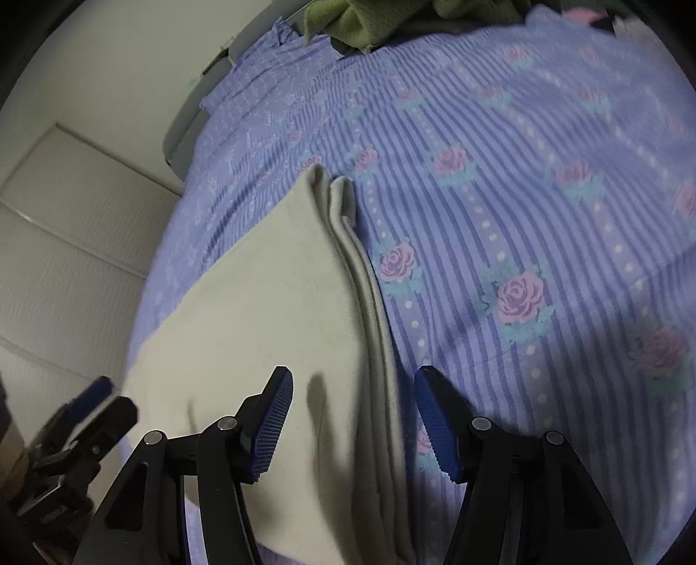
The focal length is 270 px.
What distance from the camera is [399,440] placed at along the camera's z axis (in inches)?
3.31

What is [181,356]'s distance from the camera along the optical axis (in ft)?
0.753

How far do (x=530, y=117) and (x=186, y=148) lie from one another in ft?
6.349

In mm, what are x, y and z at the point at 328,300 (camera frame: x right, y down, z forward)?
(-10, 1, 111)

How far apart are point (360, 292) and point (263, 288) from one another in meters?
0.069

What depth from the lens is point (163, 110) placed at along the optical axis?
4.050ft

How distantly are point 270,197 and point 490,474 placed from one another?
0.231 meters

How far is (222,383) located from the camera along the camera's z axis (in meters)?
0.155

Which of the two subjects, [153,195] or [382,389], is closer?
[382,389]

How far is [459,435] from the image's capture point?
0.201ft

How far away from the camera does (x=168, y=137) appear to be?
1.311 meters

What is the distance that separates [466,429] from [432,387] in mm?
21

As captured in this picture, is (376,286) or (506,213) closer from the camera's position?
(506,213)

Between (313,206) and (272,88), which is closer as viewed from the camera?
(313,206)

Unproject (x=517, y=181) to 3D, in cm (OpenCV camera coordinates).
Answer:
(6.0, -4.3, 7.7)

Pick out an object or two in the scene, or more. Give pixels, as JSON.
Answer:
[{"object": "white wall panel", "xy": [67, 234]}]

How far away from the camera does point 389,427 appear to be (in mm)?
86

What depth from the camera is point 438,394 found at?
7.9cm
